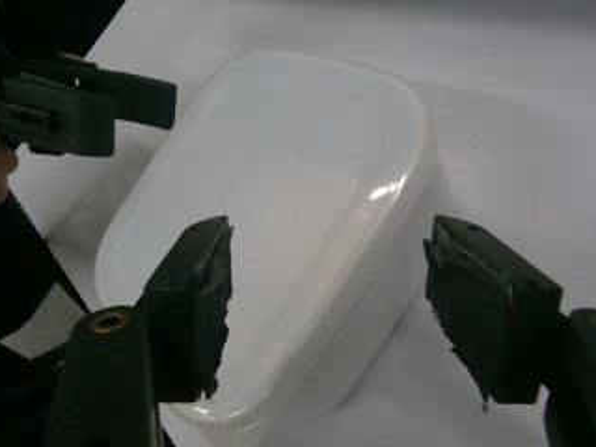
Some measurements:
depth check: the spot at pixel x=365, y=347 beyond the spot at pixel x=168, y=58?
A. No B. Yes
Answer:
A
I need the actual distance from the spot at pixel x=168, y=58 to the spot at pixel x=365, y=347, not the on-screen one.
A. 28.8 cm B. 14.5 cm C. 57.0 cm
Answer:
A
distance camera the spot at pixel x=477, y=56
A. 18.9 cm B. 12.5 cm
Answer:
A
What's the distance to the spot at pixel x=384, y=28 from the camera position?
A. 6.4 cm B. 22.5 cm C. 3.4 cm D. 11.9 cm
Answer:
B
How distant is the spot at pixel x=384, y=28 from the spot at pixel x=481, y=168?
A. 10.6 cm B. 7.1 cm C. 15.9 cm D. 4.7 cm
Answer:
A
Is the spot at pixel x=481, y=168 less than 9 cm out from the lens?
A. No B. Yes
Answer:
A
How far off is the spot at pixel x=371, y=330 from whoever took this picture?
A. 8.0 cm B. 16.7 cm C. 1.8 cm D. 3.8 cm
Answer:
B
